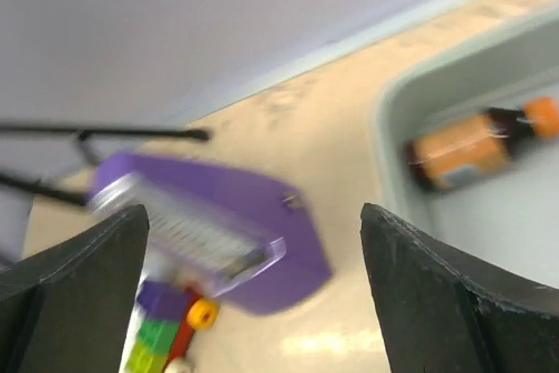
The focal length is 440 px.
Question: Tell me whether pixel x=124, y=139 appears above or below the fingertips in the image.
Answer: Above

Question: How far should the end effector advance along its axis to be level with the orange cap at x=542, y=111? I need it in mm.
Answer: 135 millimetres

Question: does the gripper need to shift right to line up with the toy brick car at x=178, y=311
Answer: No

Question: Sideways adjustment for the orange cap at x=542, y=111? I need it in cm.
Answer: 19.9 centimetres to the right

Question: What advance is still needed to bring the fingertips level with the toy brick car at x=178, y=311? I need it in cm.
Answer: 7.8 centimetres

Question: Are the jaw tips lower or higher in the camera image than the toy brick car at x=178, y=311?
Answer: Higher

